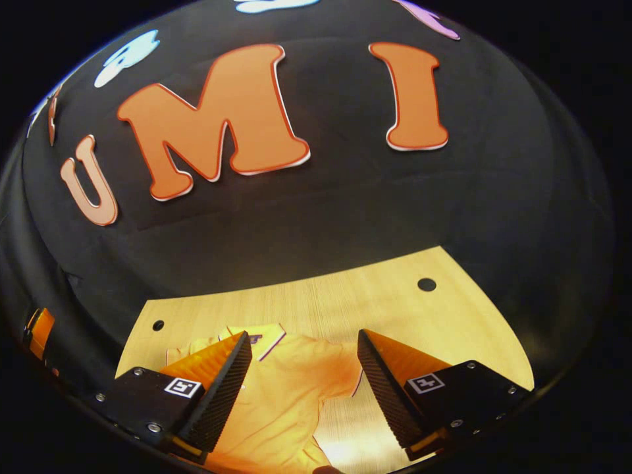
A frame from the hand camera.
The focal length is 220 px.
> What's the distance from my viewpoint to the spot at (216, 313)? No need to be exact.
539 millimetres
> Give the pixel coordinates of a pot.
No pot in view
